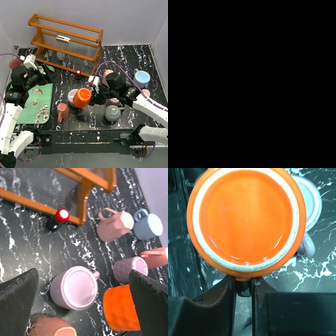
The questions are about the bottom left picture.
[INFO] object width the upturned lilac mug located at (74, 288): 117 mm
